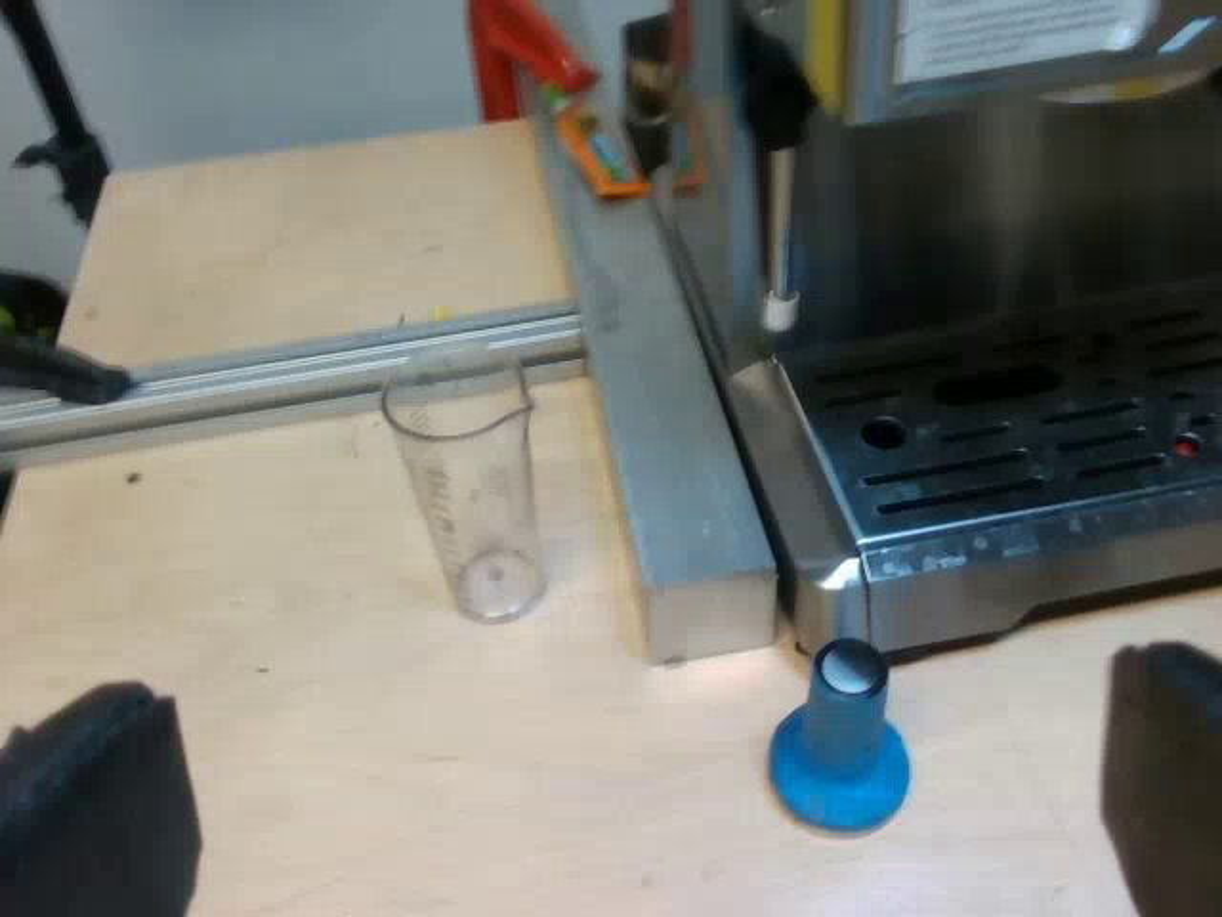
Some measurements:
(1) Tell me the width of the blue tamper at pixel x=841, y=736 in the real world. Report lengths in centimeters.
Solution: 4.4 cm or so.
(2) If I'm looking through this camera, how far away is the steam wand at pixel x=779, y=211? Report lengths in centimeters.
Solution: About 44.9 cm.
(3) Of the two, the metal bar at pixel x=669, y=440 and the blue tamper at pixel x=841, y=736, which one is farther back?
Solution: The metal bar, by depth.
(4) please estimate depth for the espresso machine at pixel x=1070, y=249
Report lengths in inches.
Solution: It's roughly 19.7 in from the lens.
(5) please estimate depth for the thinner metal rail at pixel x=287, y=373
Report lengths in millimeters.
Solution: The thinner metal rail at pixel x=287, y=373 sits about 567 mm away.
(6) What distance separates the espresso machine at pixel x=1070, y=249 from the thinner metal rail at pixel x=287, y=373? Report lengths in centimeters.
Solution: Around 36.5 cm.
